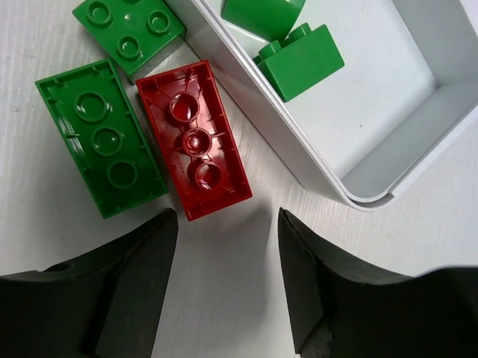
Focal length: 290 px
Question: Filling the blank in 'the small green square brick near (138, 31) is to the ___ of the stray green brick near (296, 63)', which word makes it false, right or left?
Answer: Right

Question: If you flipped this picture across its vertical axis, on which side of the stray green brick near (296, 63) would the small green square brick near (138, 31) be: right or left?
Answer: Right

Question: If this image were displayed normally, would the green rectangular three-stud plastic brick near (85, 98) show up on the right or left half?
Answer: Left

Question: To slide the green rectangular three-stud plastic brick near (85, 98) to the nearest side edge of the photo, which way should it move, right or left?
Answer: Left

